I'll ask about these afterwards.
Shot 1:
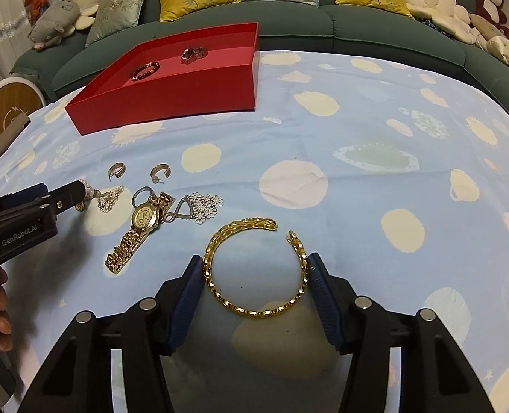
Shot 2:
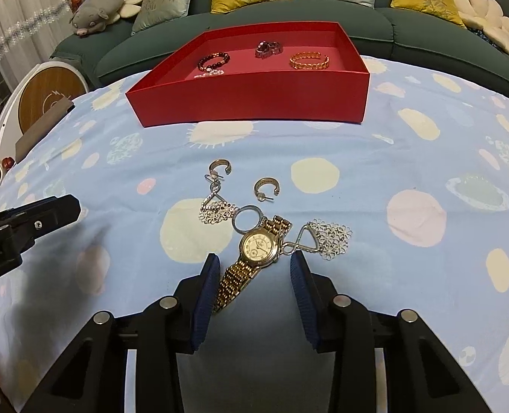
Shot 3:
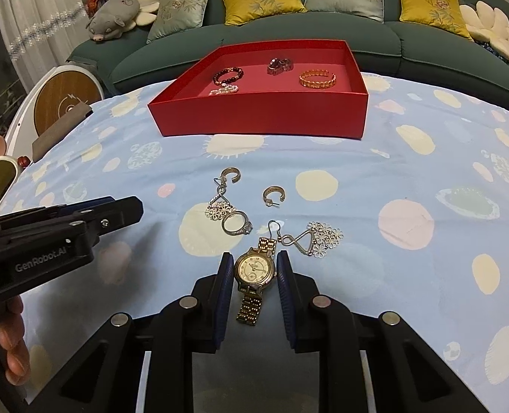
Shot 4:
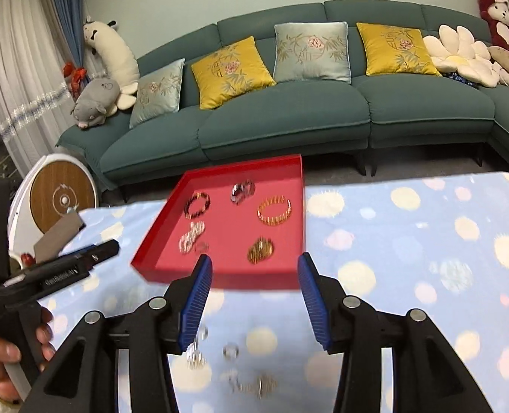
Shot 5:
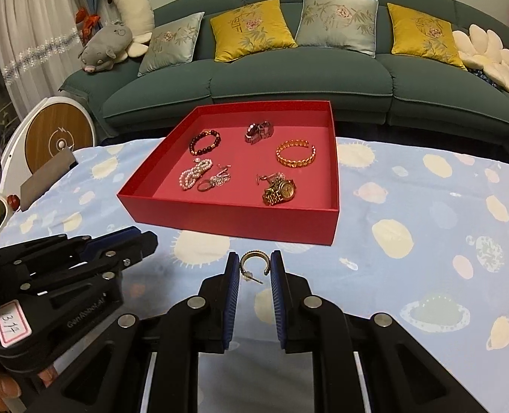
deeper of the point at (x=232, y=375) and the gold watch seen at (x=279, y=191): the gold watch seen at (x=279, y=191)
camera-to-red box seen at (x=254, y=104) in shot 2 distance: 19.5 centimetres
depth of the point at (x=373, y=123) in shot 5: 86.8 centimetres
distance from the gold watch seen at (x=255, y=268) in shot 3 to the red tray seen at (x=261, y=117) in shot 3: 15.8 centimetres
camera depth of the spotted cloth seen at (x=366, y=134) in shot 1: 18.7 centimetres
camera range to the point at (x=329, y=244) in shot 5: 21.1 centimetres
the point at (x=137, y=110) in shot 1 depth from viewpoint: 21.6 centimetres
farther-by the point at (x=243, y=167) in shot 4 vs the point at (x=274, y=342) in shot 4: 22.0 centimetres
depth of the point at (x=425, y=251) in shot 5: 18.2 centimetres
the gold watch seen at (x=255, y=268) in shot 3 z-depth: 11.8 centimetres
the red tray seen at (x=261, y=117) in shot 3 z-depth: 21.9 centimetres
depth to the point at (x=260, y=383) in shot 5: 13.6 centimetres
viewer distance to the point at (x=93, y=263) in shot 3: 17.3 centimetres
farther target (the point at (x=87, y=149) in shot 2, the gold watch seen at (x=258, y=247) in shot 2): the point at (x=87, y=149) in shot 2
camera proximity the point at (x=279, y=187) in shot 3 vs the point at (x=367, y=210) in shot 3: the point at (x=367, y=210) in shot 3
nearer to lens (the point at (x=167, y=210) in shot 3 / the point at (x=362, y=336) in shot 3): the point at (x=362, y=336) in shot 3
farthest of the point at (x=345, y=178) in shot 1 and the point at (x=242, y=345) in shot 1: the point at (x=345, y=178) in shot 1
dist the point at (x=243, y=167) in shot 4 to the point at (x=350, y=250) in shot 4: 25.3 centimetres
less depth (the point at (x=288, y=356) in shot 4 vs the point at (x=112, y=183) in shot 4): the point at (x=288, y=356) in shot 4
